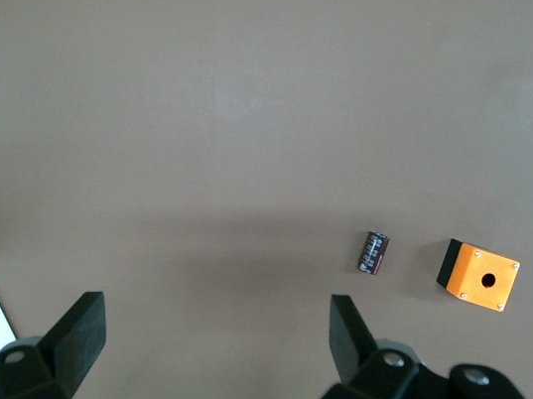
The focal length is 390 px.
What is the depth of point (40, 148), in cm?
60.4
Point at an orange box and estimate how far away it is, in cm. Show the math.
Location: (478, 276)
Endpoints: (468, 300), (486, 250)
Size in pixels = √((486 - 468)² + (300 - 250)²) = 53 px
True size ≈ 7.9 cm
Depth = focal length · true size / size in pixels = 390 · 7.9 / 53 = 58.1 cm
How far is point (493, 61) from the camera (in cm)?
59.6
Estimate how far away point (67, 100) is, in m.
0.60
